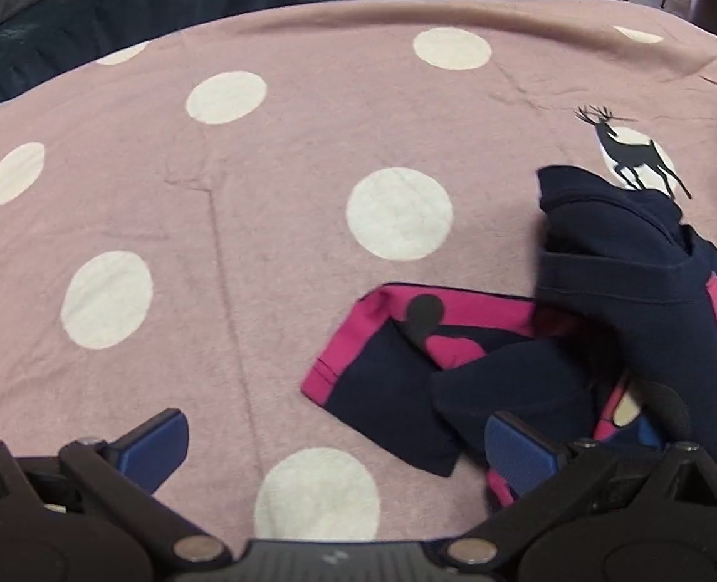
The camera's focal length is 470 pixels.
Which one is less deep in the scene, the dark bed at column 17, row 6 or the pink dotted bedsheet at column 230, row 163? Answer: The pink dotted bedsheet.
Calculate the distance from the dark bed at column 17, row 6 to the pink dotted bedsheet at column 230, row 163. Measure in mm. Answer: Around 743 mm.
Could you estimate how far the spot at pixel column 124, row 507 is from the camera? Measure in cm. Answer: Around 6.5 cm.
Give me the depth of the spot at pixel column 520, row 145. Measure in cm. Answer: Around 30.9 cm.
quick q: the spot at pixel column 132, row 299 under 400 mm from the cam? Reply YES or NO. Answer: YES.
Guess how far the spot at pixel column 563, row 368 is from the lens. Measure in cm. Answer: Around 22.6 cm.
